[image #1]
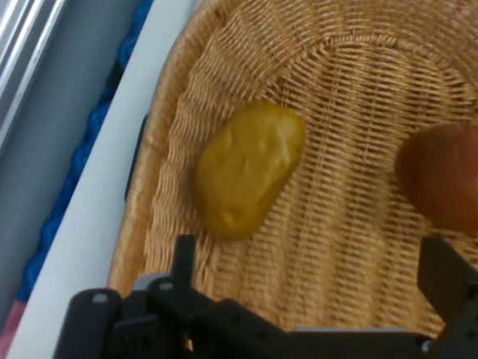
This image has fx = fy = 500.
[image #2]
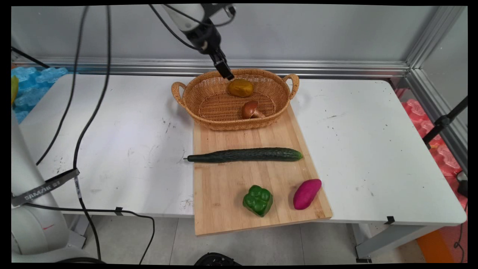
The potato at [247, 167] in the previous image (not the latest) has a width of 0.055 m.
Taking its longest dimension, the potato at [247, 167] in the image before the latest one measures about 0.092 m.
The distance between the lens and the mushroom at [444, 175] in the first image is 0.283 m.
